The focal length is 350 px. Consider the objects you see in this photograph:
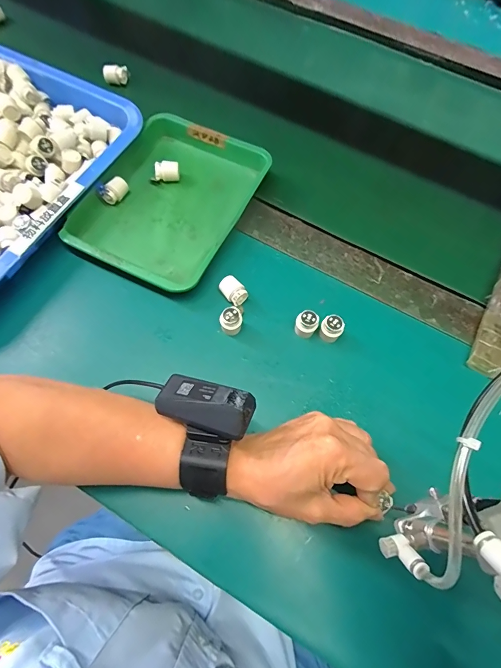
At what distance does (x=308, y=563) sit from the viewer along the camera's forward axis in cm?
27.9

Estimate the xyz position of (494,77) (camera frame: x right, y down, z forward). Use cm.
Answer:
(37.8, -39.7, 56.8)

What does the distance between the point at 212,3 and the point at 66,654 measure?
3.196 feet

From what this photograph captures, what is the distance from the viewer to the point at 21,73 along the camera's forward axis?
1.453 feet

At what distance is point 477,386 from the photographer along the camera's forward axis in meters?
0.344

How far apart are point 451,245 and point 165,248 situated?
1.407ft

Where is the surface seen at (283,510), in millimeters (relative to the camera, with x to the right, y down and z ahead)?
(23, 126, 247)

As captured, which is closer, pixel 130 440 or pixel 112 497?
pixel 130 440

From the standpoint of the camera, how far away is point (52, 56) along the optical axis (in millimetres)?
663

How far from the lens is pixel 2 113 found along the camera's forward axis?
0.434 metres

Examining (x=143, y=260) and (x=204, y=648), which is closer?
(x=204, y=648)

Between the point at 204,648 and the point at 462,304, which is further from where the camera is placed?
the point at 462,304

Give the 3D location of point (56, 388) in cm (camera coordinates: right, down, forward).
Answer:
(-14.5, 4.1, 26.1)

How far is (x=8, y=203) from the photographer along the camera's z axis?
0.378 meters

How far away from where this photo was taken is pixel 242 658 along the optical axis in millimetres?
335

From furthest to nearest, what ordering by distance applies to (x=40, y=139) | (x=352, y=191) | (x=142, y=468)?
(x=352, y=191) > (x=40, y=139) > (x=142, y=468)

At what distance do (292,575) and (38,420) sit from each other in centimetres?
22.8

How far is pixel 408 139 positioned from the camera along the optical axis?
739 millimetres

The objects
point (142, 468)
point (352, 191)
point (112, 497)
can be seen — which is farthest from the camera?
point (352, 191)

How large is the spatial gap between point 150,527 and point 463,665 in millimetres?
248

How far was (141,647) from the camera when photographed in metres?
0.222

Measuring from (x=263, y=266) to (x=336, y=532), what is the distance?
0.267m

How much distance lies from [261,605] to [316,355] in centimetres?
21.7
